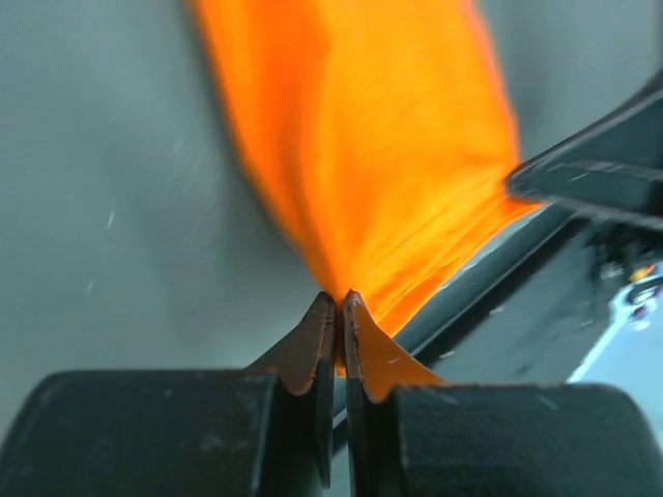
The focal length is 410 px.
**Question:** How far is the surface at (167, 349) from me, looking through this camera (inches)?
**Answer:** 5.9

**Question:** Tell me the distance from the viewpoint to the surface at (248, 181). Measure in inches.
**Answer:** 6.3

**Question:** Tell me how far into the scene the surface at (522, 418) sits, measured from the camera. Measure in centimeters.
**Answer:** 3.2

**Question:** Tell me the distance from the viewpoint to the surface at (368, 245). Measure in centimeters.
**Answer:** 17.4

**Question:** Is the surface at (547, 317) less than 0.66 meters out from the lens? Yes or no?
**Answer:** Yes.

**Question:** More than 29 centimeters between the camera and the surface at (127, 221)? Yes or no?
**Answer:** No.

